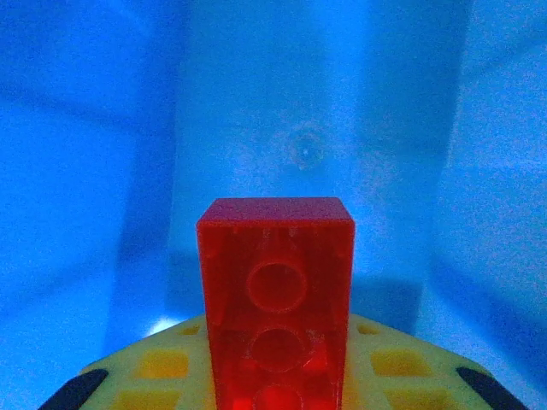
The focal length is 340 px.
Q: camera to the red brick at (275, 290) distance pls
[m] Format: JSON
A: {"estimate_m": 0.064}
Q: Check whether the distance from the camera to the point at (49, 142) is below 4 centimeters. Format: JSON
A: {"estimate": false}
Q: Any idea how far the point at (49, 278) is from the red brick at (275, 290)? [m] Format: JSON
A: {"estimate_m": 0.071}
